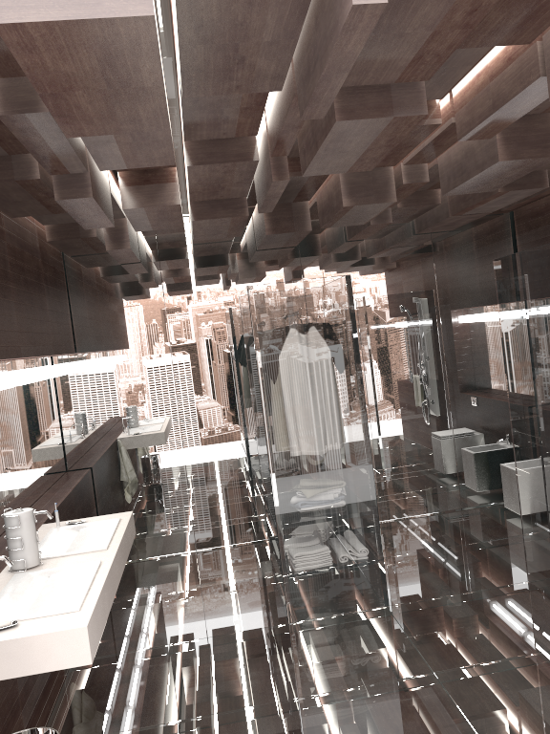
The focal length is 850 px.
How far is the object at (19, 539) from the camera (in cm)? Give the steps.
Edge pixels: (18, 508), (25, 569)
True size ≈ 27.1 cm
Apparent size = sqrt((25 - 18)^2 + (569 - 508)^2) = 61 px
Distance from the camera = focal length * true size / apparent size = 850 * 27.1 / 61 = 377.6 cm
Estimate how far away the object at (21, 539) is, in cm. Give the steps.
Edge pixels: (17, 508), (25, 570)
True size ≈ 27.1 cm
Apparent size = sqrt((25 - 17)^2 + (570 - 508)^2) = 63 px
Distance from the camera = focal length * true size / apparent size = 850 * 27.1 / 63 = 365.6 cm
